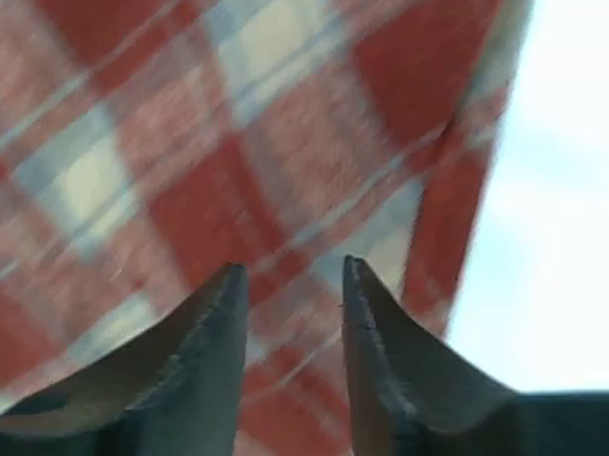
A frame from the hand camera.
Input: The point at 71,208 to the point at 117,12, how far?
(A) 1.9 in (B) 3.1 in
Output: (B) 3.1 in
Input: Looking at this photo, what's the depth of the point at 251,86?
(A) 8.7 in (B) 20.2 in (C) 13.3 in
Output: (A) 8.7 in
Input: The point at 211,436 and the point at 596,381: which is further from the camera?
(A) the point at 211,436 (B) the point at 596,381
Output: (B) the point at 596,381
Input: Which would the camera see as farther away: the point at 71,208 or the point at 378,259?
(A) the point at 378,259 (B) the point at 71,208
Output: (B) the point at 71,208
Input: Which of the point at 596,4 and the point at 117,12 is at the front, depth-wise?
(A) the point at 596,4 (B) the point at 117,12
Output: (A) the point at 596,4
